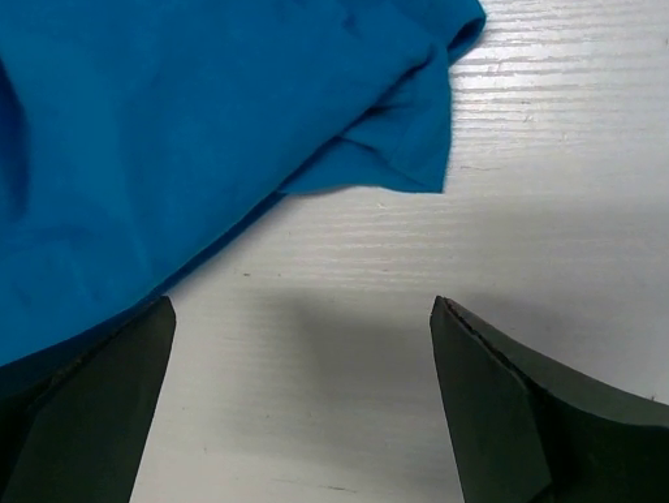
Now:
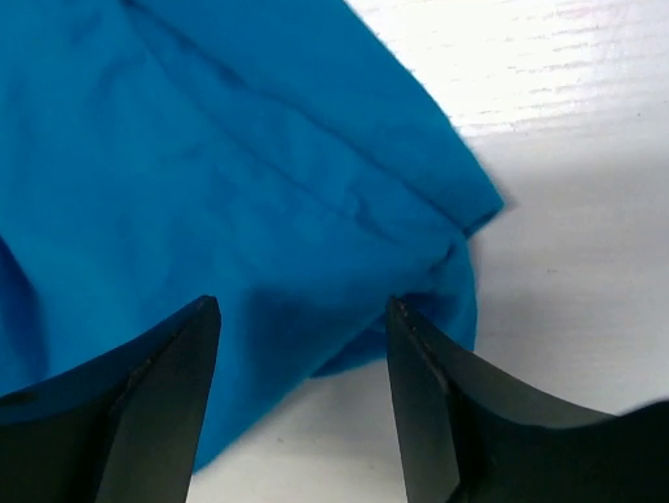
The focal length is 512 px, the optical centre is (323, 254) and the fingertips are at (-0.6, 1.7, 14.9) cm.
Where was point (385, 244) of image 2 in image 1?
[367, 50]
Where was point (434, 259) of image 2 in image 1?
[413, 61]
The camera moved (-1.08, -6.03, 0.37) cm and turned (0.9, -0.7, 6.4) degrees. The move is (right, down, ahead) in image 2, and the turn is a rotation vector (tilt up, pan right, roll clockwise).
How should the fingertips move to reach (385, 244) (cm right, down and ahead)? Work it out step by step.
Match in image 1: (367, 50)
Lens distortion: small
Corrected for the turn = (367, 50) rotated by (-0.9, 0.7, -6.4) degrees = (351, 55)
Parallax in y = 55 − 244 = -189 px
Pixels from centre = 55 − 254 = -199 px
Depth = (focal length × move down − pixels from centre × move ahead) / parallax = (512 × (-6.03) − (-199) × 0.37) / (-189) = (-3087.36 − (-73.63)) / (-189) = -3013.73 / (-189) = 15.9 cm
Right of the camera = (x − centre x) × depth / focal length = (385 − 323) × 15.9 / 512 = 1.9 cm
Down from the camera = (y − centre y) × depth / focal length = (244 − 254) × 15.9 / 512 = -0.3 cm
From the fingertips = (right, down, depth) − fingertips = (1.9, -0.3, 15.9) − (-0.6, 1.7, 14.9) = (2.5, -2.0, 1.0) cm
If I closed now, would that point be between the fingertips? no
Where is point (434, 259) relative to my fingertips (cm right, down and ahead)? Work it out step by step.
Match in image 1: (413, 61)
Lens distortion: small
Corrected for the turn = (413, 61) rotated by (-0.9, 0.7, -6.4) degrees = (397, 61)
Parallax in y = 61 − 259 = -198 px
Pixels from centre = 61 − 254 = -193 px
Depth = (focal length × move down − pixels from centre × move ahead) / parallax = (512 × (-6.03) − (-193) × 0.37) / (-198) = (-3087.36 − (-71.41)) / (-198) = -3015.95 / (-198) = 15.2 cm
Right of the camera = (x − centre x) × depth / focal length = (434 − 323) × 15.2 / 512 = 3.3 cm
Down from the camera = (y − centre y) × depth / focal length = (259 − 254) × 15.2 / 512 = 0.1 cm
From the fingertips = (right, down, depth) − fingertips = (3.3, 0.1, 15.2) − (-0.6, 1.7, 14.9) = (3.9, -1.6, 0.3) cm
If I closed now, would that point be between the fingertips? maybe
